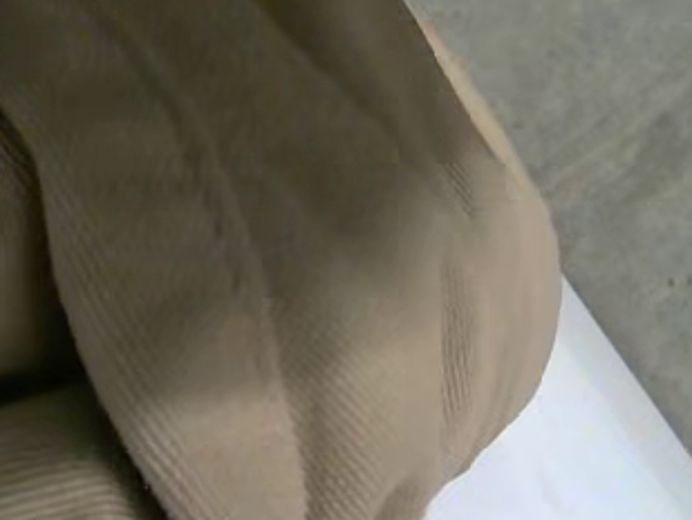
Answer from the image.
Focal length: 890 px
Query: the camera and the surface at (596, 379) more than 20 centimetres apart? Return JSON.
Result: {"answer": true}
